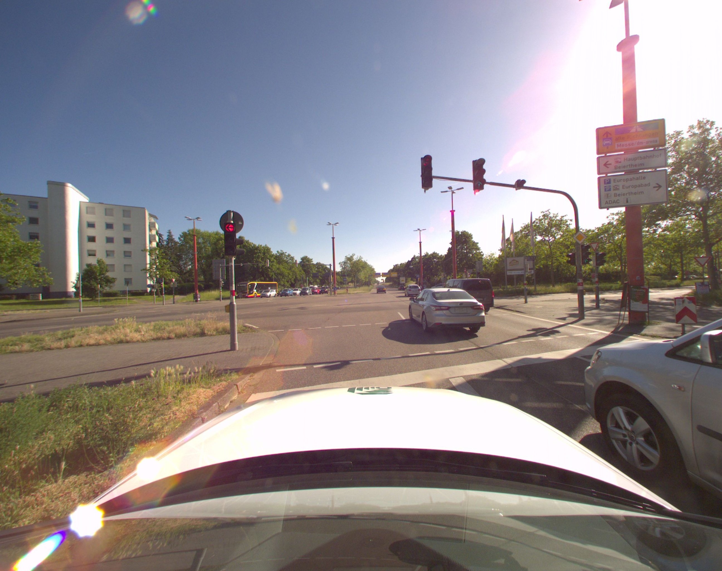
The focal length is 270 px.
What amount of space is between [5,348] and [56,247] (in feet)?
195

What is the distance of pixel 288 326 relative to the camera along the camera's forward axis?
1097cm

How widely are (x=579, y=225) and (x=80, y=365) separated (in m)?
82.3

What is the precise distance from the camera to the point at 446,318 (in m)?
7.83

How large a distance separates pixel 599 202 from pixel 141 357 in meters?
14.8

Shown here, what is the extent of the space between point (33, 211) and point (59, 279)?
45.1 feet

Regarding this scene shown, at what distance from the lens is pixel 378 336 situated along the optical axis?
848cm

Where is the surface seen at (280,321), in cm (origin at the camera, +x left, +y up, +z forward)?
(396, -170, 1256)

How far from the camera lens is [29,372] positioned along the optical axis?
5526 mm

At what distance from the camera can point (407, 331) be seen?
29.8ft

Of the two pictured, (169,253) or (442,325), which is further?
(169,253)

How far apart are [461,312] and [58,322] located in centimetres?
2264

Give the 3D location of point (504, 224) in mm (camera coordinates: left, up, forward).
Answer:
(-17806, 7518, 34655)

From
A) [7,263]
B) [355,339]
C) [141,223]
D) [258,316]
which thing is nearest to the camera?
[355,339]

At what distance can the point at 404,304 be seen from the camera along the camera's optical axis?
20.6 metres

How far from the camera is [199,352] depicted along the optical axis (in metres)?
6.62

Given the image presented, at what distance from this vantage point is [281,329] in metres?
9.98

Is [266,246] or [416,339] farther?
[266,246]

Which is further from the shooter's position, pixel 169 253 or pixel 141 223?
pixel 169 253

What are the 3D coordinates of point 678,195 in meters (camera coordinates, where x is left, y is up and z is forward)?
(-25.72, 7.18, 22.22)

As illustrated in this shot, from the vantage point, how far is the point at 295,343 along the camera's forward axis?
7580 mm

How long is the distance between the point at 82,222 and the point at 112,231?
4.50 metres

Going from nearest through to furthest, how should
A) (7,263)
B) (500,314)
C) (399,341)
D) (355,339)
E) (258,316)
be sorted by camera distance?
1. (399,341)
2. (355,339)
3. (500,314)
4. (258,316)
5. (7,263)
